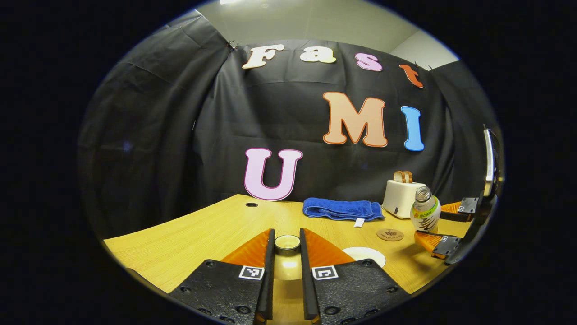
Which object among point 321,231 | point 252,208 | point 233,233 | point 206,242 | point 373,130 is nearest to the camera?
point 206,242

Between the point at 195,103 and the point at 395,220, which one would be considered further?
the point at 195,103

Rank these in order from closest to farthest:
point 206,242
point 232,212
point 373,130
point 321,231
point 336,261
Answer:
point 336,261 < point 206,242 < point 321,231 < point 232,212 < point 373,130

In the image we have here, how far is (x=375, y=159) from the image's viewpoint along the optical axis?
698mm

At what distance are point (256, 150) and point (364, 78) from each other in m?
0.924

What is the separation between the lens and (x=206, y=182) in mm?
703

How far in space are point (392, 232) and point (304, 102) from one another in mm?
831

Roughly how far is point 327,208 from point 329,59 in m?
1.121

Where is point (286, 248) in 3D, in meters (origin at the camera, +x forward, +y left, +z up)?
(0.109, 0.002, -0.086)

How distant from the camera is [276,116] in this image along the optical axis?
796mm

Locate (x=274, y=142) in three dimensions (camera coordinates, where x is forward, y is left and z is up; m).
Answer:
(0.790, 0.081, 0.139)

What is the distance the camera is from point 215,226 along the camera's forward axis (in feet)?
1.081

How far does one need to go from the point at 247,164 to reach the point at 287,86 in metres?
0.603

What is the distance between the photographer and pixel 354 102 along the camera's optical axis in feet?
2.414

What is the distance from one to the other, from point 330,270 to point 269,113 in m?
0.859

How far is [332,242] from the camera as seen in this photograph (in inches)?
12.05

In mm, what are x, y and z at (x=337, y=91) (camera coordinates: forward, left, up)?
(753, -304, 514)

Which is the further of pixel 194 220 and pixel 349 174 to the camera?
pixel 349 174

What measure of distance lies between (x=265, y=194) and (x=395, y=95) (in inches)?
44.59

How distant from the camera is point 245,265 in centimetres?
7.4

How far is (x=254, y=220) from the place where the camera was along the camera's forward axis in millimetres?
435

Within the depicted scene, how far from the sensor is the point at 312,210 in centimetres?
53.1

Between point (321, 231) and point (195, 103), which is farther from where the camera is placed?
point (195, 103)
